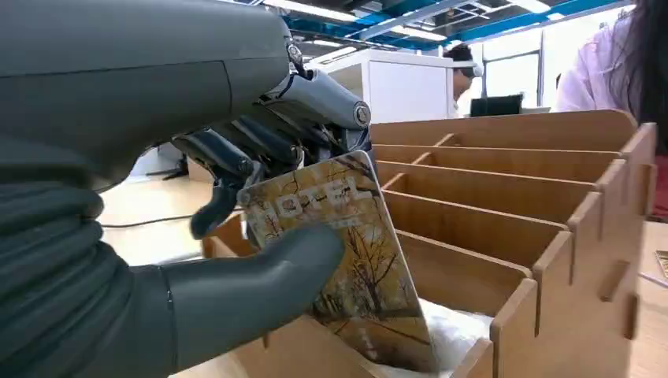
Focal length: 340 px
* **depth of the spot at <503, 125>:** 22.6 cm
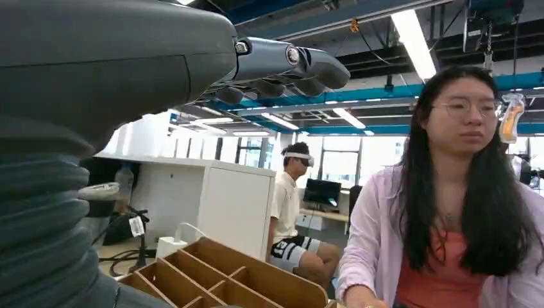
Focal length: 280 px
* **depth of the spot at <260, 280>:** 28.0 cm
